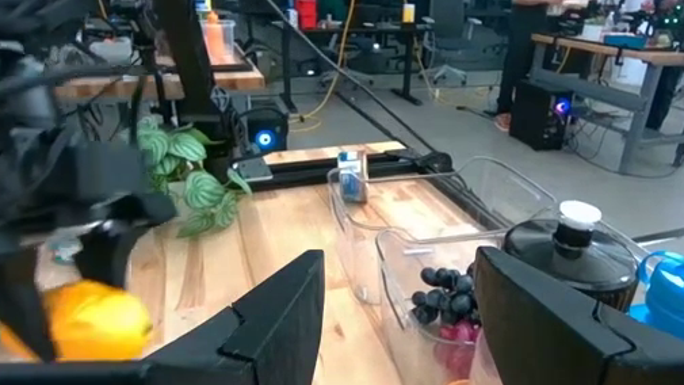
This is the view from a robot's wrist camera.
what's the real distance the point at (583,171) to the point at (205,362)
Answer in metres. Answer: Roughly 3.377 m
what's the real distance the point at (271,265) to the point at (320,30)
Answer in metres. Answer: Roughly 3.552 m
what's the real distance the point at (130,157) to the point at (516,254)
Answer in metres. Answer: Roughly 0.248 m
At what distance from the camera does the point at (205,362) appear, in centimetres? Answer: Roughly 5.7 cm
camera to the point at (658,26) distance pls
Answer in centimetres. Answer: Roughly 274.1 cm
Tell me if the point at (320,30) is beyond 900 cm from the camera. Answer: No
